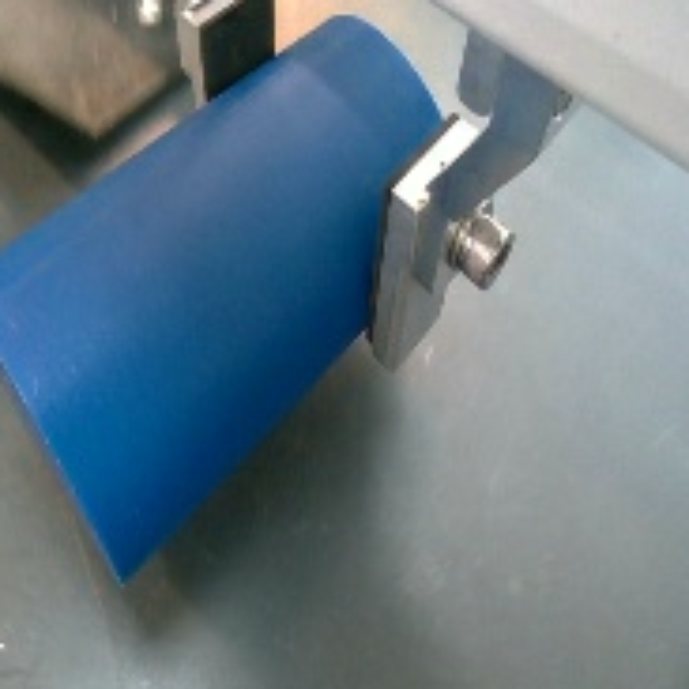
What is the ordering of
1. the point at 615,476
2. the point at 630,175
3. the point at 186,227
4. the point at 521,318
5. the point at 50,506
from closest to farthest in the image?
1. the point at 186,227
2. the point at 50,506
3. the point at 615,476
4. the point at 521,318
5. the point at 630,175

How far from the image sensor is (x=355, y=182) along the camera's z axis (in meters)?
0.129

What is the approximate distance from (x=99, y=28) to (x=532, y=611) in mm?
204

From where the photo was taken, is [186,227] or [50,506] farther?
[50,506]

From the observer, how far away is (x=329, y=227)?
0.126 metres

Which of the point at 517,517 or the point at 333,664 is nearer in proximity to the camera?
the point at 333,664

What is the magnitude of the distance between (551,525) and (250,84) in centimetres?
11.0

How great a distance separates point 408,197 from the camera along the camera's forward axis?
4.31 inches

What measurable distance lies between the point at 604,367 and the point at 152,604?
135mm

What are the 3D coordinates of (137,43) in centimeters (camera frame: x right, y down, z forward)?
(-7.6, -8.4, 21.0)

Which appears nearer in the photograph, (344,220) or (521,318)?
(344,220)

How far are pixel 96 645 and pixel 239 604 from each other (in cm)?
3.2

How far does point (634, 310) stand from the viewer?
0.191 m

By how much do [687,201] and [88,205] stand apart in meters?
0.201

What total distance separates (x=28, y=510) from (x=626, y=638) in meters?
0.144

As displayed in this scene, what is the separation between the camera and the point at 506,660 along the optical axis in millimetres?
136

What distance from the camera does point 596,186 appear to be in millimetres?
216

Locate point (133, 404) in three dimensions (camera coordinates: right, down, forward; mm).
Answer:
(-38, 8, 103)

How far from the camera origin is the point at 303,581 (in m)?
0.137

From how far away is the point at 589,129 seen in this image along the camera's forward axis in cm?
23.0

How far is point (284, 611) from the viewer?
0.133 meters

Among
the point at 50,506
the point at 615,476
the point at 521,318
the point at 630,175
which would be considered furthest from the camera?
the point at 630,175

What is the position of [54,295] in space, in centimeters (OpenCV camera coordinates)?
(-5.3, -0.7, 10.2)
